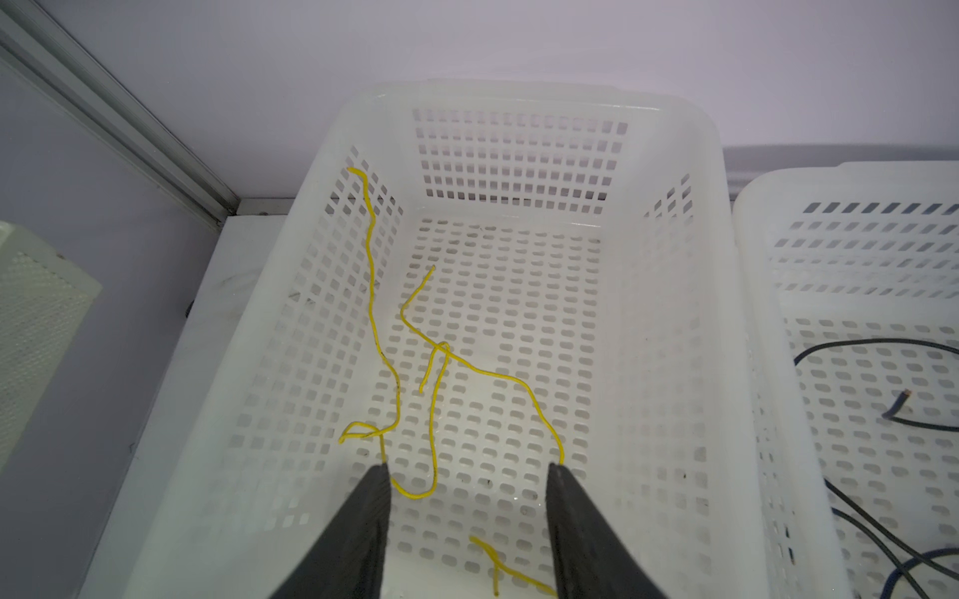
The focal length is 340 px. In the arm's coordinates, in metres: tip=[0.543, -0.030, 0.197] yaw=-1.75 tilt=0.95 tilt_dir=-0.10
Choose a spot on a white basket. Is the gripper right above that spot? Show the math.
White basket: pixel (847, 240)
Where the gripper would land: (494, 486)
Gap right in the picture ≈ 0.239 m
Gap up in the picture ≈ 0.131 m
Picture right, in the arm's axes = (cos(yaw), sin(yaw)) = (cos(-1.75), sin(-1.75)) = (-0.178, -0.984)
Picture up, in the arm's axes = (-sin(yaw), cos(yaw)) = (0.984, -0.178)
Move = gap right × picture right + gap up × picture up = 0.239 × (-0.178, -0.984) + 0.131 × (0.984, -0.178) = (0.086, -0.258) m
Target = tip + move = (0.543, -0.030) + (0.086, -0.258) = (0.629, -0.288) m
Distance to move = √(0.086² + (-0.258)²) = 0.272 m
Lined up (within 0.02 m)? 0.272 ≥ 0.02, so no
